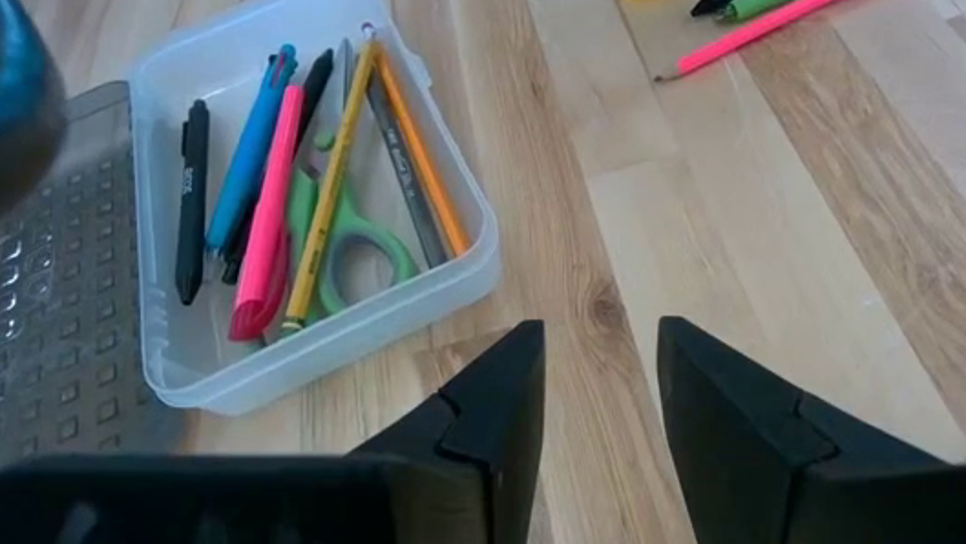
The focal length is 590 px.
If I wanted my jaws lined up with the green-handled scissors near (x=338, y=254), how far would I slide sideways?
Left: 99 millimetres.
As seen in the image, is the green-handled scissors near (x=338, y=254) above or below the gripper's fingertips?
Above.
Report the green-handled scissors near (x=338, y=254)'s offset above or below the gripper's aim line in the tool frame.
Down: 32 millimetres.
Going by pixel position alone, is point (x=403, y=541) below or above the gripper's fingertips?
Below.
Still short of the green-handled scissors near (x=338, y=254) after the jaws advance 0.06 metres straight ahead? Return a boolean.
True
